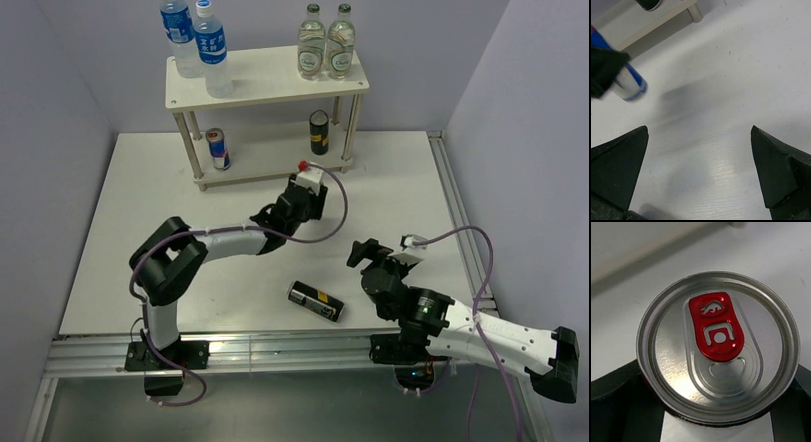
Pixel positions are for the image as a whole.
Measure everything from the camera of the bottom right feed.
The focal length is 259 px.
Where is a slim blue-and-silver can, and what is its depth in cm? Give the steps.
Location: (717, 344)
Endpoints: (648, 383), (790, 312)
Size in pixels = √((790 − 648)² + (383 − 312)²) = 159 px
Physical size ≈ 5.1 cm
Distance from the camera = focal length × physical size / size in pixels = 259 × 5.1 / 159 = 8.3 cm
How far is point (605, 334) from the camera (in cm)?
27.9
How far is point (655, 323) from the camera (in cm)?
8.1
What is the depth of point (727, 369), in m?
0.075
